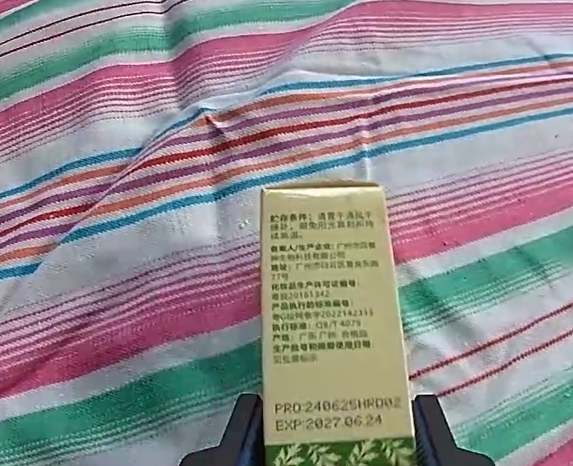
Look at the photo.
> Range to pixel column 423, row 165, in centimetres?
I'd estimate 16.5 centimetres.
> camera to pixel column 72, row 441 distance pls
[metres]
About 0.118 metres from the camera.
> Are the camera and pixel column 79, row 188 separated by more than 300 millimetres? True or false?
False
